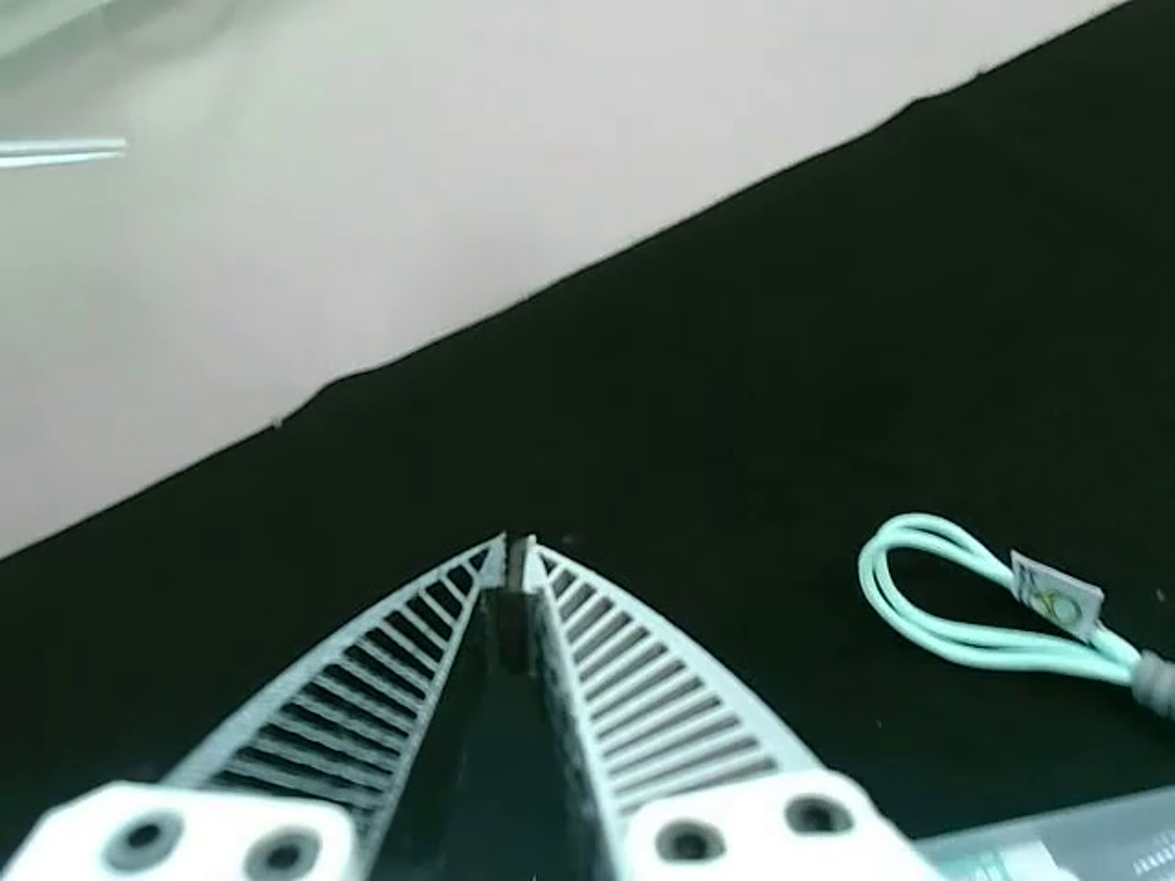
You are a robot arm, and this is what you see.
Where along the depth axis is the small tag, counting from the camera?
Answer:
28.5 centimetres, roughly.
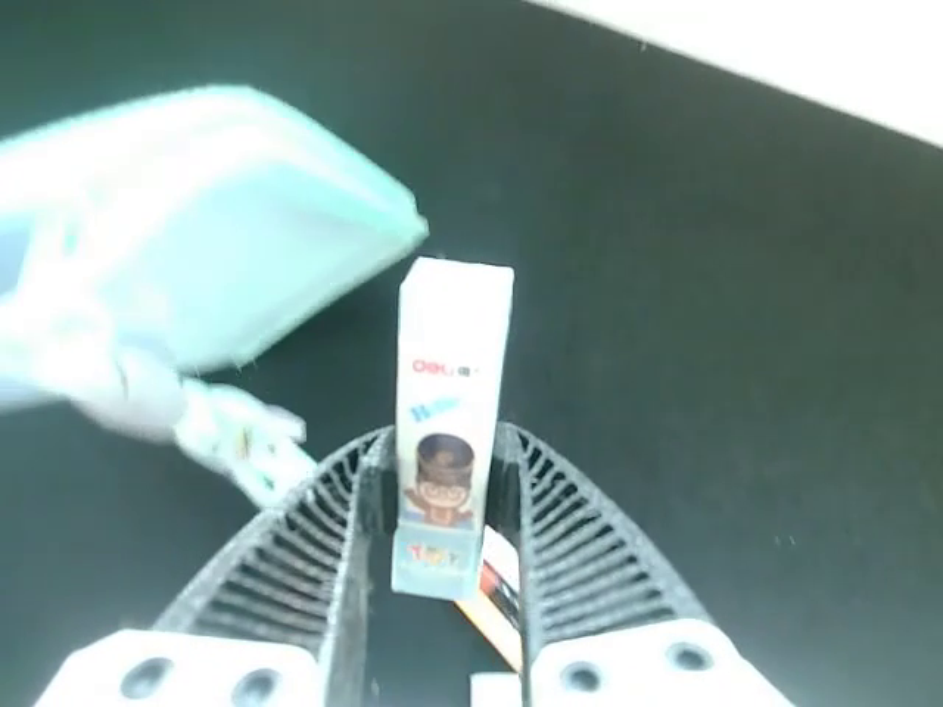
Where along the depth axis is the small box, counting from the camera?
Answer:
11.7 centimetres, roughly.
